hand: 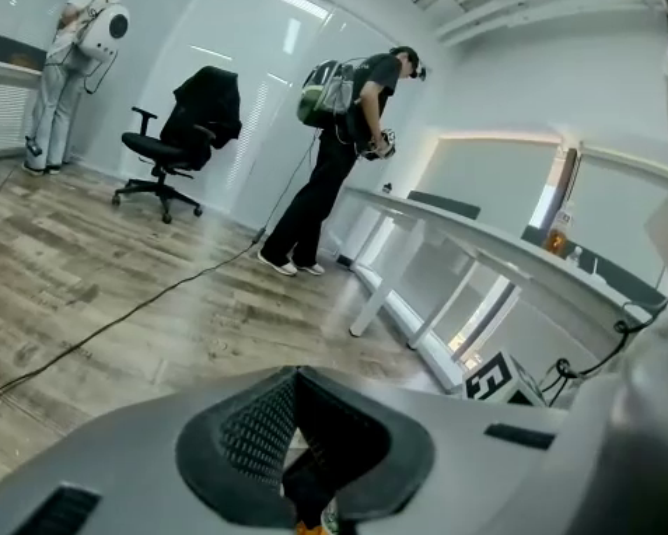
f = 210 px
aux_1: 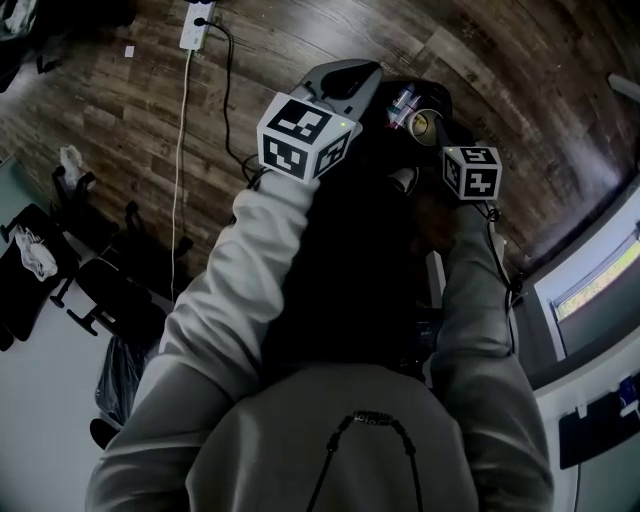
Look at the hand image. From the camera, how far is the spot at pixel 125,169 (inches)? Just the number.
49.1
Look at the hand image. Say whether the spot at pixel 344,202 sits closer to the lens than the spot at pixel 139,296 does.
No.
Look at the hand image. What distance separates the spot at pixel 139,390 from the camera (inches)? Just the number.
13.0
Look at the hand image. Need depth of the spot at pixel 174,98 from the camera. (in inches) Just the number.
46.0
